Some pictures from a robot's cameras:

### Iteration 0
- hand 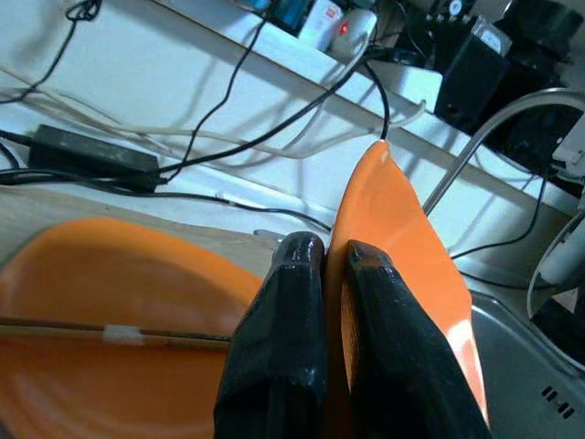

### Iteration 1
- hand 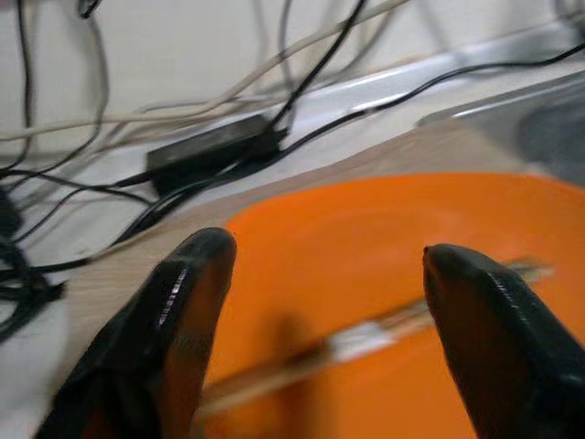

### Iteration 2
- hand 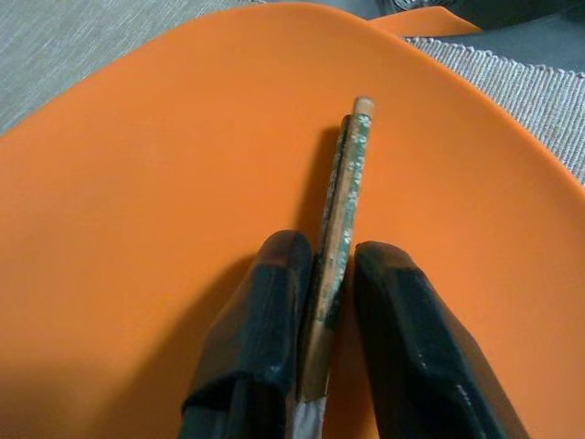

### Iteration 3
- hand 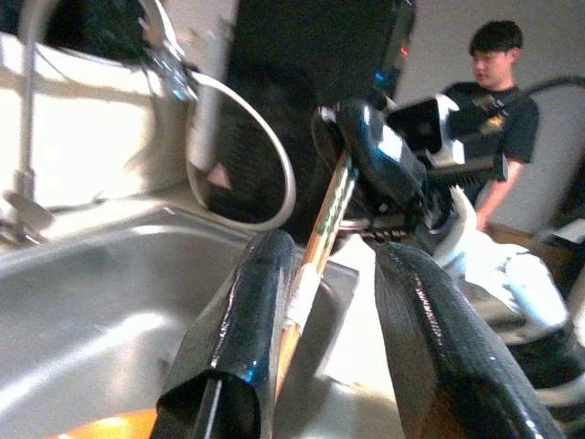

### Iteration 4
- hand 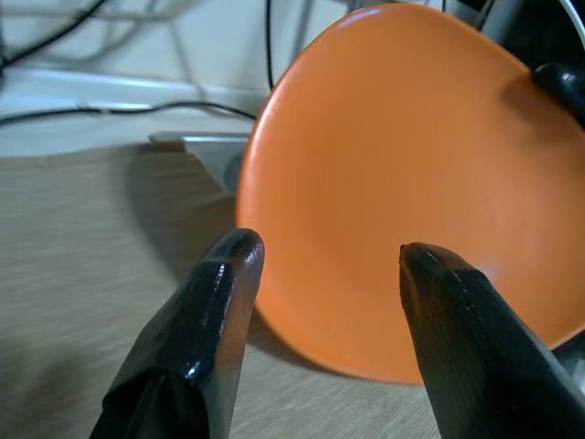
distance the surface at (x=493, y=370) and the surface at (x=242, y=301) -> around 4.7 cm
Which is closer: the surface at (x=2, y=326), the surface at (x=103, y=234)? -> the surface at (x=2, y=326)
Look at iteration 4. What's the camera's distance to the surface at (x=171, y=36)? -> around 40.2 cm
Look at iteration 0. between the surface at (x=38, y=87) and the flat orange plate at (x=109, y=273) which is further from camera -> the surface at (x=38, y=87)
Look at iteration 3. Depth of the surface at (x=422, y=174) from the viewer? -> around 20.5 cm
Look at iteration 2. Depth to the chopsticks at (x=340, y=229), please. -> around 9.6 cm
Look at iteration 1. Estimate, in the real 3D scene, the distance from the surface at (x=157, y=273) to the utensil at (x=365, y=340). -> around 12.2 cm
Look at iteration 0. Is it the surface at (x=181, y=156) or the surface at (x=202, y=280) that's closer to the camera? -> the surface at (x=202, y=280)
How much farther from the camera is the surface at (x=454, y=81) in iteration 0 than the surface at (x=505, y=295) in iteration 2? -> 52.5 cm
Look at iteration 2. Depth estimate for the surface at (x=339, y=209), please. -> around 10.0 cm
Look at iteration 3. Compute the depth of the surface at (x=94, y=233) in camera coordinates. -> around 53.5 cm
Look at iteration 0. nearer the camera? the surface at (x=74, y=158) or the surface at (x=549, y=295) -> the surface at (x=74, y=158)
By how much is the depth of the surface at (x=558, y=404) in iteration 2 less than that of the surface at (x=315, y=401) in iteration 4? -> 9.3 cm
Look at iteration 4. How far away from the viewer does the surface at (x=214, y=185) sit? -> around 31.9 cm
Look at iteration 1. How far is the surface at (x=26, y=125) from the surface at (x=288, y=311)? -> around 34.3 cm
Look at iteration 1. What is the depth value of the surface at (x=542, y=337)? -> around 6.1 cm
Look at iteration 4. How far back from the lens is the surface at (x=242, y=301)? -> around 7.8 cm
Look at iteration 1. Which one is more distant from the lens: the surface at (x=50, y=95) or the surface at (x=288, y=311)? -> the surface at (x=50, y=95)
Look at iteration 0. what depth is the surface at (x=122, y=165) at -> around 42.5 cm
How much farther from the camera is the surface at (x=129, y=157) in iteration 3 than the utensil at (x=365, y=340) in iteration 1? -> 51.2 cm
